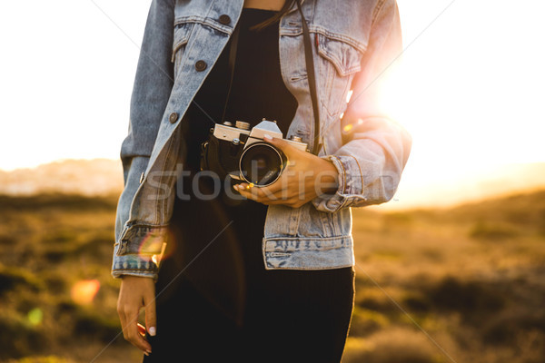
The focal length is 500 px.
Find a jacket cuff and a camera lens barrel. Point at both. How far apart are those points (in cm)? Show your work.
Jacket cuff: at (345, 185), depth ~ 65.6 cm
Camera lens barrel: at (261, 164), depth ~ 65.6 cm
Difference across the image ~ 11.4 cm
Depth difference = 65.6 - 65.6 = 0.0 cm
Straight-line distance = sqrt(difference across the image**2 + depth difference**2) = sqrt(11.4**2 + 0.0**2) = 11.4 cm
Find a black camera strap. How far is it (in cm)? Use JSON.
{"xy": [231, 66], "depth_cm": 69.2}
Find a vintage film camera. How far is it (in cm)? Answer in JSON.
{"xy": [246, 152], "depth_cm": 65.5}
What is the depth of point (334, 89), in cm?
71.7
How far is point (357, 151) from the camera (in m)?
0.68
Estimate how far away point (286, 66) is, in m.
0.69
